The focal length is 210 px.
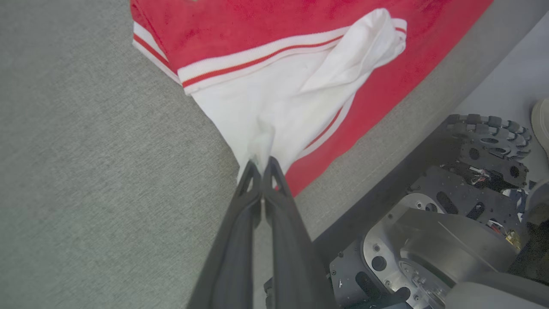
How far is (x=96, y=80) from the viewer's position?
0.519 ft

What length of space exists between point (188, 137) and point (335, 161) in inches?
4.94

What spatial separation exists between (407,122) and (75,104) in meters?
0.285

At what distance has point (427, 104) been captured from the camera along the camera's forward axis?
0.206 m

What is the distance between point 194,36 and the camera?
159 millimetres

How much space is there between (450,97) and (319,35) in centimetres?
15.4

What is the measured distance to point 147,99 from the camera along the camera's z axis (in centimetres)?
16.1

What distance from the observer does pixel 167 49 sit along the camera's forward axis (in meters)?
0.158

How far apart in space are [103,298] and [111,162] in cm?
10.4

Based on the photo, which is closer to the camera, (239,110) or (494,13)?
(239,110)

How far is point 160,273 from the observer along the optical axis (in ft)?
0.521

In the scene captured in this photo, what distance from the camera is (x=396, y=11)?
19.0 centimetres

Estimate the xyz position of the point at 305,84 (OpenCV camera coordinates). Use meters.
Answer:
(0.023, -0.048, 0.162)

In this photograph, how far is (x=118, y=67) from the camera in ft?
0.527

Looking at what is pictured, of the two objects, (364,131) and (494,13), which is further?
(494,13)

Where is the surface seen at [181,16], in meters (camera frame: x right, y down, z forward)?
(-0.072, -0.100, 0.158)

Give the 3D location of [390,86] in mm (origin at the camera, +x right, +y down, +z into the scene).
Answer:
(108, -57, 196)

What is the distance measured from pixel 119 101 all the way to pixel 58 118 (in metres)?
0.049

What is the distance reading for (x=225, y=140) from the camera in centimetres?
16.8

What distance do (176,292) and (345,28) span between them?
257 millimetres
